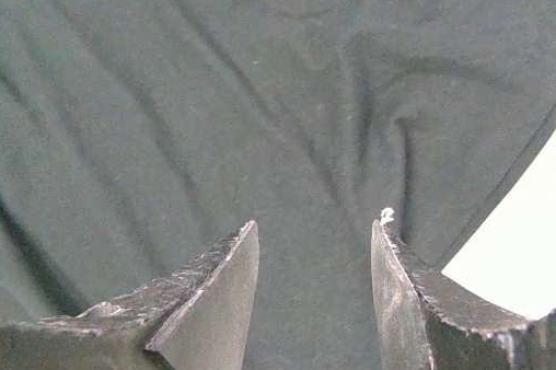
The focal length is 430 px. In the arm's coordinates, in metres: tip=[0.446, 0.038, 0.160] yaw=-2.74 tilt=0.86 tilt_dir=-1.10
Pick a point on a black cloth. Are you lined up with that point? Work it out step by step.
Black cloth: pixel (186, 78)
Going straight down, the gripper lands at: (339, 202)
Error right in the image ≈ -0.108 m
Error up in the image ≈ 0.087 m
Image right, in the arm's axes = (cos(yaw), sin(yaw)) = (cos(-2.74), sin(-2.74)) = (-0.920, -0.391)
Image up, in the arm's axes = (-sin(yaw), cos(yaw)) = (0.391, -0.920)
Move = error right × image right + error up × image up = -0.108 × (-0.920, -0.391) + 0.087 × (0.391, -0.920) = (0.133, -0.038) m
Goal = tip + move = (0.446, 0.038) + (0.133, -0.038) = (0.579, 0.000) m
Distance to move = √(0.133² + (-0.038)²) = 0.138 m
Lined up (within 0.02 m)? 0.138 ≥ 0.02, so no
